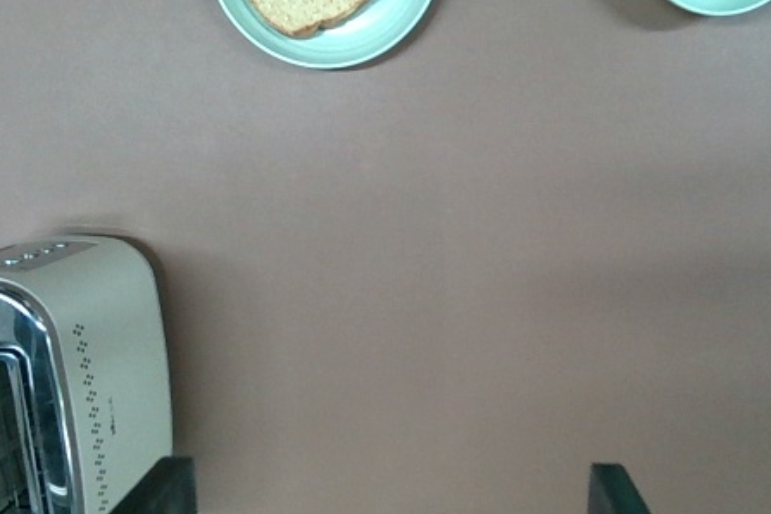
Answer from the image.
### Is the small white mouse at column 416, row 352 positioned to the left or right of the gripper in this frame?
no small white mouse visible

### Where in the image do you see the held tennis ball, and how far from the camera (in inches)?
no held tennis ball visible

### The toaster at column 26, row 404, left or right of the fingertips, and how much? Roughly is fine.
left by 11 inches

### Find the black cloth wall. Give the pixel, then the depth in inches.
not in frame

